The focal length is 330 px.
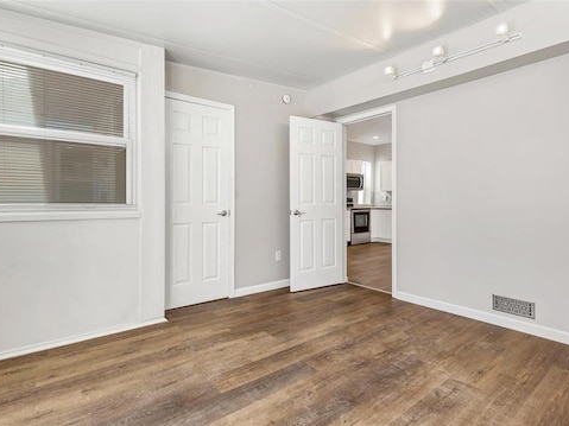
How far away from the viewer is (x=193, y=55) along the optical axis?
3.17m

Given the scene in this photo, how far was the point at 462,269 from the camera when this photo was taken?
3.06 m

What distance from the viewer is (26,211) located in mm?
2444

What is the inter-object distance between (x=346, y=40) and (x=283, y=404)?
2.86 m

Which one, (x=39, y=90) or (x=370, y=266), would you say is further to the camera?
(x=370, y=266)

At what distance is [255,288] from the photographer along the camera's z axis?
3.88m

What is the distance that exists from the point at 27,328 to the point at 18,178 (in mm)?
1095

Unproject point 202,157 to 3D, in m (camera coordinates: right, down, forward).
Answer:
(-0.87, -0.59, 3.50)

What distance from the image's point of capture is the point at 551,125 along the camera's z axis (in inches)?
98.7

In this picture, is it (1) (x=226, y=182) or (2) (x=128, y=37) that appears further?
(1) (x=226, y=182)

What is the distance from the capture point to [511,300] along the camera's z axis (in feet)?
8.99

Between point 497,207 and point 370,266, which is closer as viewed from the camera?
point 497,207

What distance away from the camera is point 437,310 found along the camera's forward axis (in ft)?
10.5

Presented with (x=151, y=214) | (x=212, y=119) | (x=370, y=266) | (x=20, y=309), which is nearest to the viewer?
(x=20, y=309)

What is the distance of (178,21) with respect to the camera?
102 inches

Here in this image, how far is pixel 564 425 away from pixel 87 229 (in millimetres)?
3236

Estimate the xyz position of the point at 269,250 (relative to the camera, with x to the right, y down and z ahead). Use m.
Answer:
(-0.19, 0.46, 4.01)

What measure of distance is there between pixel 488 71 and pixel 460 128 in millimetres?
511

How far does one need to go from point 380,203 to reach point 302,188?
533 centimetres

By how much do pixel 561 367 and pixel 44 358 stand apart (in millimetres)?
3450

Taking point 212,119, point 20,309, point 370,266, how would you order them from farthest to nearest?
point 370,266
point 212,119
point 20,309

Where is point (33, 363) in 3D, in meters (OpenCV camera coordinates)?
(-1.69, 1.02, 2.24)

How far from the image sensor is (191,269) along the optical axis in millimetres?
3464
